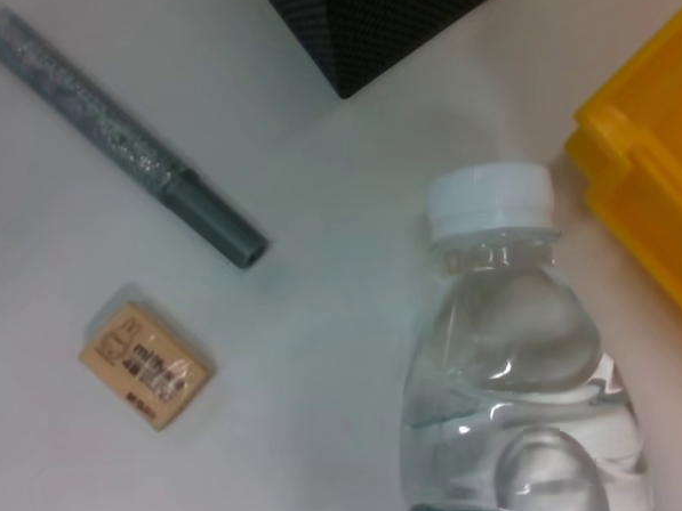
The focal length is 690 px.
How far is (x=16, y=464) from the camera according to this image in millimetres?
206

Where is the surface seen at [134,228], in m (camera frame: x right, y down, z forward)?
(-0.064, -0.008, 0.215)

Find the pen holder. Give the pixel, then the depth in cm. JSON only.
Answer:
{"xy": [375, 15], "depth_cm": 18.1}

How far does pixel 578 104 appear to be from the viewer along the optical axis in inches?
8.50

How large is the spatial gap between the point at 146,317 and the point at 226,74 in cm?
8.1

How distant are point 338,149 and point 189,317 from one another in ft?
0.227

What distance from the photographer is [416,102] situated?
0.218 metres

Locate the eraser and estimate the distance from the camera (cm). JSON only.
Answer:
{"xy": [146, 366], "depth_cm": 19.8}

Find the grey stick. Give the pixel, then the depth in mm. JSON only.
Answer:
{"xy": [123, 135], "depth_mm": 208}

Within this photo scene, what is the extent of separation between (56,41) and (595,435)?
0.196m

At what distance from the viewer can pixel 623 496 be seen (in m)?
0.158

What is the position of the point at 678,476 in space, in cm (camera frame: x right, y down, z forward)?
(9.6, 6.3, 20.0)

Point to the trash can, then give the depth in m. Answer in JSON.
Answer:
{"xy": [649, 203], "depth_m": 0.158}

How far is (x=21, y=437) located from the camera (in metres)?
0.207

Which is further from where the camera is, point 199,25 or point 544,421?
point 199,25

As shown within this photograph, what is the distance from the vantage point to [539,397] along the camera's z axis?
16.4 cm

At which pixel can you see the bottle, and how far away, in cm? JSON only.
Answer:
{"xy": [512, 363], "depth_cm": 16.9}

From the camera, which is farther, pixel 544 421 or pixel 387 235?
pixel 387 235

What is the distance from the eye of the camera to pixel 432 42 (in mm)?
220

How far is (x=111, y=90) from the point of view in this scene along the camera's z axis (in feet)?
0.724

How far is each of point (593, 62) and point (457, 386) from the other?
0.115 meters
